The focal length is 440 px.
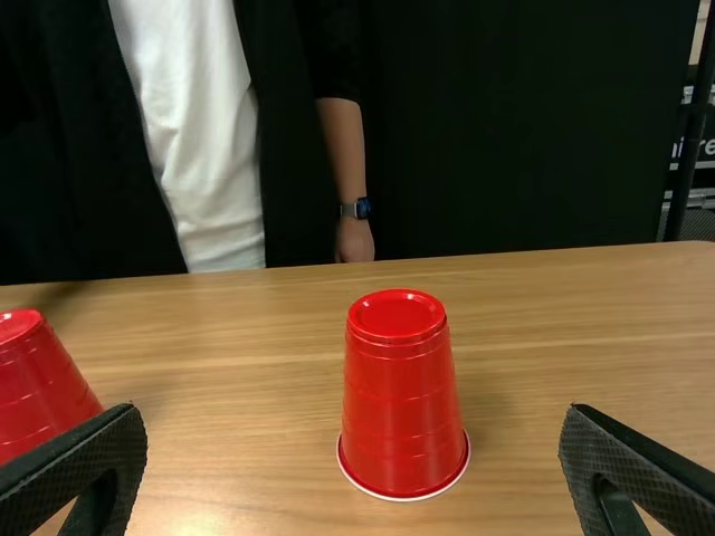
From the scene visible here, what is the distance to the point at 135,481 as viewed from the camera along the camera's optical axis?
93mm

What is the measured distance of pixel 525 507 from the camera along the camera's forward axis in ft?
0.873

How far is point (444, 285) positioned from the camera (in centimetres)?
54.8

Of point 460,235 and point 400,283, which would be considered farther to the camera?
point 460,235

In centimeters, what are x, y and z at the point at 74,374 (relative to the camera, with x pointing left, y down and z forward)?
(20.9, 7.9, 32.5)

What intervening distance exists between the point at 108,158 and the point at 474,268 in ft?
1.759

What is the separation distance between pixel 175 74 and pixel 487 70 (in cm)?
41.5

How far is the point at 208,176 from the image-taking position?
0.625 metres

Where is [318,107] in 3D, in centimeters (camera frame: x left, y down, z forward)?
(4.5, -23.3, 62.0)

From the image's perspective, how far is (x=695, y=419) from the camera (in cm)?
31.5

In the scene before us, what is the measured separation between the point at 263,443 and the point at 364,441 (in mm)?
96

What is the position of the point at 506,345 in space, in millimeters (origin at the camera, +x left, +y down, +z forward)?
(-152, 74, 421)

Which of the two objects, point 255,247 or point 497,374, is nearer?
point 497,374

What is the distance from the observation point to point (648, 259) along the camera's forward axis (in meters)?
0.559

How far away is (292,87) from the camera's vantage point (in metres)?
0.583

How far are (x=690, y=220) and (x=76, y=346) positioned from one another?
209.9 cm

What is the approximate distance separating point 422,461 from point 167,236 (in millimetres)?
539

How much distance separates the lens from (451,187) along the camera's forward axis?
64.8 centimetres

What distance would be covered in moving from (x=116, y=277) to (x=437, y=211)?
0.527m

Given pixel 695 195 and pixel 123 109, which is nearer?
pixel 123 109

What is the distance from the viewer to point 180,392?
403 mm

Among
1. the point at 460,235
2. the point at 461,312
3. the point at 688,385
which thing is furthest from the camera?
the point at 460,235

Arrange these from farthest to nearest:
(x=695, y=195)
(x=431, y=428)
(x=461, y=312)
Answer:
(x=695, y=195), (x=461, y=312), (x=431, y=428)
